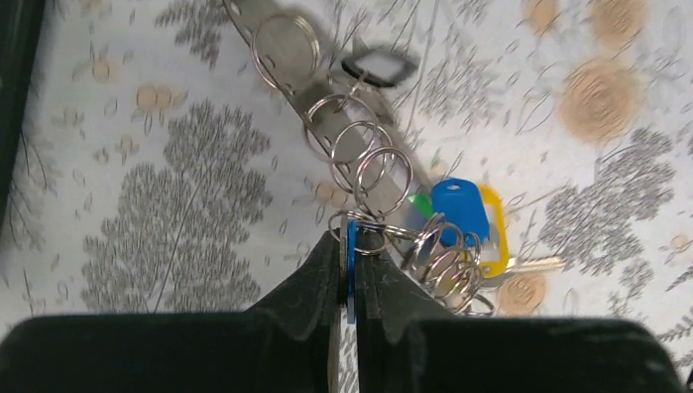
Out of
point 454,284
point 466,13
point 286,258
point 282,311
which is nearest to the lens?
point 282,311

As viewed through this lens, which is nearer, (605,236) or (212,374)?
(212,374)

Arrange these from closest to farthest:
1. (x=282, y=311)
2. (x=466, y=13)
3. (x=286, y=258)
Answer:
(x=282, y=311), (x=466, y=13), (x=286, y=258)

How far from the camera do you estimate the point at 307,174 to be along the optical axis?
213mm

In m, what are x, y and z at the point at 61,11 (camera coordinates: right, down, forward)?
(-0.131, -0.085, 0.196)

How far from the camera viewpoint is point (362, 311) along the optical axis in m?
0.080

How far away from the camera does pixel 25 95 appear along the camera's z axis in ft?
0.639

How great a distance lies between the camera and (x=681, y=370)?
9.41 inches

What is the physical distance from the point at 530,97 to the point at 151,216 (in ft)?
0.652

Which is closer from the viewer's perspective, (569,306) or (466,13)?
(466,13)

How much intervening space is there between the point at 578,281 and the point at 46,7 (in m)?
0.297

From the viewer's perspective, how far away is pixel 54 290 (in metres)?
0.223

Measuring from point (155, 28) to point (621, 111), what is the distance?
232 mm

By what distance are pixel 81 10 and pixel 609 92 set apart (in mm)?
257

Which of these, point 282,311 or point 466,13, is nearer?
point 282,311

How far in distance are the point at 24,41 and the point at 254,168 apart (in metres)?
0.110

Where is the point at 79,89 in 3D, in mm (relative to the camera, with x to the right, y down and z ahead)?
(-126, -51, 203)

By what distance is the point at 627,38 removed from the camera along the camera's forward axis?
20.3 centimetres

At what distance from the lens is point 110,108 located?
0.205 m

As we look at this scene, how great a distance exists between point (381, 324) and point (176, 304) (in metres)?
0.185

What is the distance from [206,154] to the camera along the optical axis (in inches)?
8.28

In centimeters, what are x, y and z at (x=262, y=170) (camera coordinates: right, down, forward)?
(-4.1, -1.3, 21.2)

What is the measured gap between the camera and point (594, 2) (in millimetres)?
200
